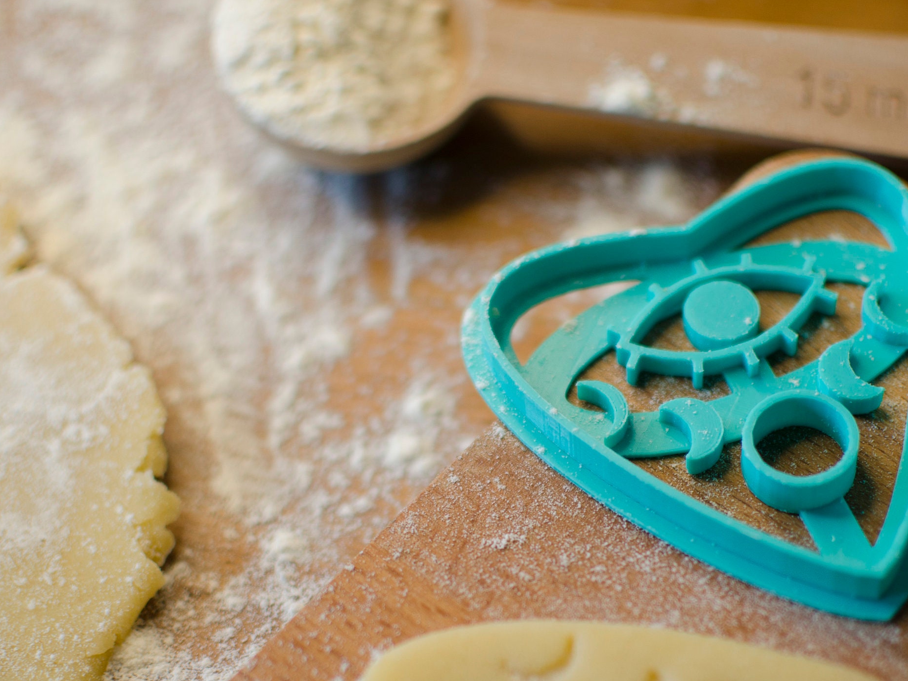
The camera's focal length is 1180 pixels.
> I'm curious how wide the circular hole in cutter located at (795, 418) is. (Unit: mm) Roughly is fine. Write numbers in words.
seventeen millimetres
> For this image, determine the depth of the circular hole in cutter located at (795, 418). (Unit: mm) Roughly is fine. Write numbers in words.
one hundred sixty-nine millimetres
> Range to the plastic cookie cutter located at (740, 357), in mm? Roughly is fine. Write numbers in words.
one hundred seventy-four millimetres
